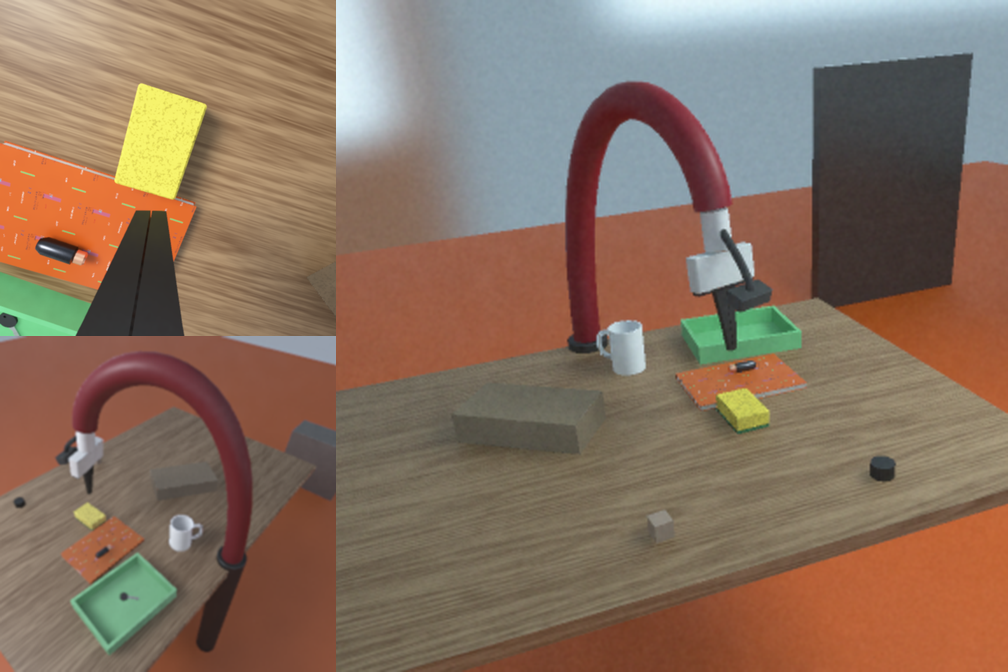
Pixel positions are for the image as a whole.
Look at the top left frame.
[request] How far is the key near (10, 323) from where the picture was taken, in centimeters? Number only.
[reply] 29.9
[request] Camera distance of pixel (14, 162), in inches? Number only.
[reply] 9.0
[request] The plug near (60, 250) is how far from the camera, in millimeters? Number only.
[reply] 239
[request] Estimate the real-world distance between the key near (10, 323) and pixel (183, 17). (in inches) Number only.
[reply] 16.5
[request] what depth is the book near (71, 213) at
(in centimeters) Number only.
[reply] 24.4
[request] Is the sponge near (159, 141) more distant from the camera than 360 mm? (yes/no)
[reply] No
